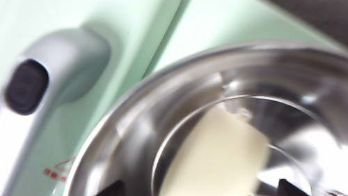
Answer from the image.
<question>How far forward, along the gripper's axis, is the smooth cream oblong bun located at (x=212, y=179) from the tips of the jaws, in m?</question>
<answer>0.008m</answer>
